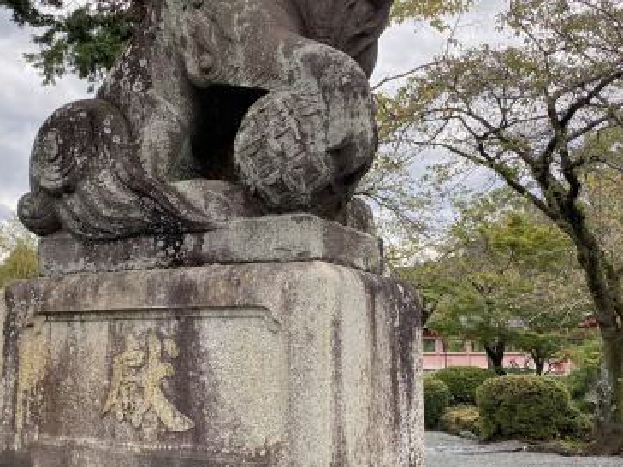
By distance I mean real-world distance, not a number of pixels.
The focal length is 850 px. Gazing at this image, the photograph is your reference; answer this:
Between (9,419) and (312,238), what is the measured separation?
3.73 feet

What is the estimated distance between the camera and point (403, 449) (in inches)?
94.6

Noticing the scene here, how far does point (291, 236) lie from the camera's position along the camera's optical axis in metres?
2.24

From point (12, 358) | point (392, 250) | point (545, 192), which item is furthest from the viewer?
point (392, 250)

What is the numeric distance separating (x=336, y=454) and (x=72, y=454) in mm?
833

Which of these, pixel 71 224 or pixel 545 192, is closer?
pixel 71 224

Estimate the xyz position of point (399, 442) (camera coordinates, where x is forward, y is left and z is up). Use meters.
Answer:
(2.38, -0.24, -0.58)

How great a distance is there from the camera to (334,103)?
91.8 inches

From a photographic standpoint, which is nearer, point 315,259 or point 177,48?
point 315,259

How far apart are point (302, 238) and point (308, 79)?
457mm

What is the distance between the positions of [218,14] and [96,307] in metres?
0.94

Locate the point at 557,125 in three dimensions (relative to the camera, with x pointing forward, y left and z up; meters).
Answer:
(12.88, -3.58, 1.59)

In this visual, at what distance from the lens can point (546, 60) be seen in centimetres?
1265

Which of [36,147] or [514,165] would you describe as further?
[514,165]

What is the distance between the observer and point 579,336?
78.8ft

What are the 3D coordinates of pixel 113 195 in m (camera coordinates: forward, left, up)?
(2.50, 0.59, 0.11)

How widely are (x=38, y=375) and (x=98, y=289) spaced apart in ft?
1.15

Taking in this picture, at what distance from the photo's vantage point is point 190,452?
7.30 feet

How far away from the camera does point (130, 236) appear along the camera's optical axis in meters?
2.49

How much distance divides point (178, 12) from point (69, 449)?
136cm

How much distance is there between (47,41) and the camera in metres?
8.21

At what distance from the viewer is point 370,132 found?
2.38 meters

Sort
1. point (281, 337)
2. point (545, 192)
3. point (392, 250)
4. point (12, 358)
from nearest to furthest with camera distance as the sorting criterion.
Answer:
point (281, 337)
point (12, 358)
point (545, 192)
point (392, 250)
